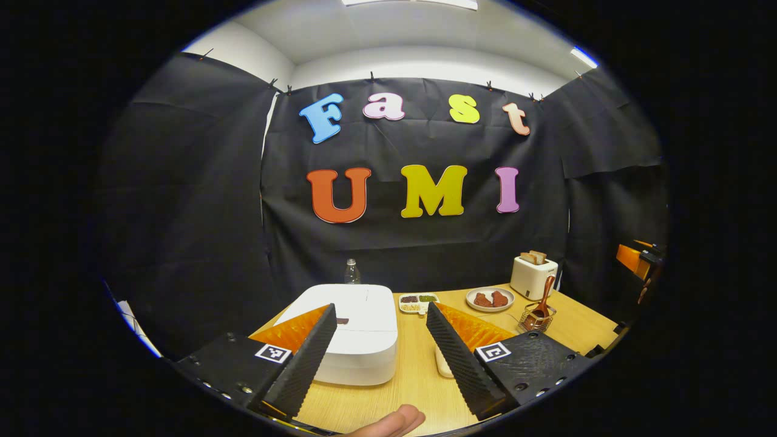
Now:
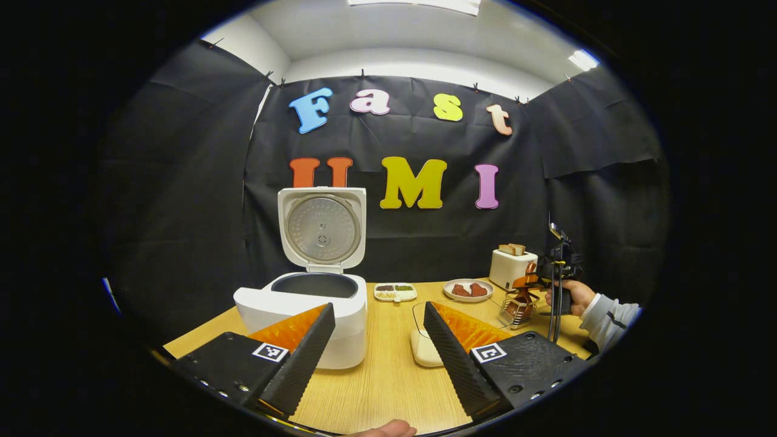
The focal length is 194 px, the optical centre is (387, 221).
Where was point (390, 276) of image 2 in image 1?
[414, 286]
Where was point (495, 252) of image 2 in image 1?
[517, 260]
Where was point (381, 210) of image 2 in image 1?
[403, 219]
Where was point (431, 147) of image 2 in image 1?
[450, 152]
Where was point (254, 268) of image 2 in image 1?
[278, 284]
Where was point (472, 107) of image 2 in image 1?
[488, 107]
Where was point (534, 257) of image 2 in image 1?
[554, 266]
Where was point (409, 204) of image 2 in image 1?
[430, 212]
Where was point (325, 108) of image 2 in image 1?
[337, 115]
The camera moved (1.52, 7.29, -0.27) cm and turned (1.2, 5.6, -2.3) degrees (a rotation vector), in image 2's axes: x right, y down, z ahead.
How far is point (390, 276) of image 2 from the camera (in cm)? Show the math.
In image 1: (414, 286)
Lens distortion: too large to triangulate
Depth by eye ~ 95.8 cm
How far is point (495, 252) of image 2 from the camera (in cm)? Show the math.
In image 1: (517, 260)
Lens distortion: too large to triangulate
Depth by eye ~ 71.5 cm
